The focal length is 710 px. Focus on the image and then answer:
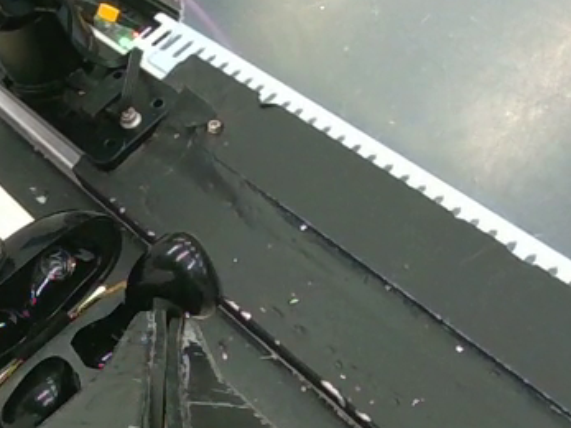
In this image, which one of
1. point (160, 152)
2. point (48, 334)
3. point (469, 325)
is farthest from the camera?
point (160, 152)

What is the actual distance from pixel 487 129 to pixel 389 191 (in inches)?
2.71

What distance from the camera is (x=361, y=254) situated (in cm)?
38.1

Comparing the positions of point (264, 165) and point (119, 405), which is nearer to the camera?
point (119, 405)

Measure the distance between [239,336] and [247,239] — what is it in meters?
0.057

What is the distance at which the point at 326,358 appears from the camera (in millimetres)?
356

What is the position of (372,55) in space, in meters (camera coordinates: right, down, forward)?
(0.051, -0.098, 0.460)

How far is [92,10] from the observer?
1.664 ft

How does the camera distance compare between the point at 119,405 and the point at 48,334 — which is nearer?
the point at 119,405

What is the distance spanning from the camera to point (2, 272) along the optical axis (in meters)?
0.133

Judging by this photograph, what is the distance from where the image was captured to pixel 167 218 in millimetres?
405

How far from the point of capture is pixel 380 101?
1.439 feet

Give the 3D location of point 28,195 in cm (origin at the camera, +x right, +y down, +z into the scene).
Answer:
(-16.0, -1.2, 42.6)

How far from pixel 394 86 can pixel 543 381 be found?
19.1 centimetres

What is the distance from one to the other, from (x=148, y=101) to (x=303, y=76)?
0.321 feet

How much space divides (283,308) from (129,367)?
0.265 metres

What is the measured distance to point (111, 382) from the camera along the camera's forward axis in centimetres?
10.1

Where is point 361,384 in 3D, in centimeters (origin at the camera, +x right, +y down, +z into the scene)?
(3.5, 8.2, 34.7)

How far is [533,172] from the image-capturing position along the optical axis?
404 millimetres

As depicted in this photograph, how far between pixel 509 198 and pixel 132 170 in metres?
0.210

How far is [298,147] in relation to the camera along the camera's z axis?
0.422 meters

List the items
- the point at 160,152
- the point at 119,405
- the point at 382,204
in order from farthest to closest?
the point at 160,152, the point at 382,204, the point at 119,405

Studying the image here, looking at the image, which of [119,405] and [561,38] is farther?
[561,38]
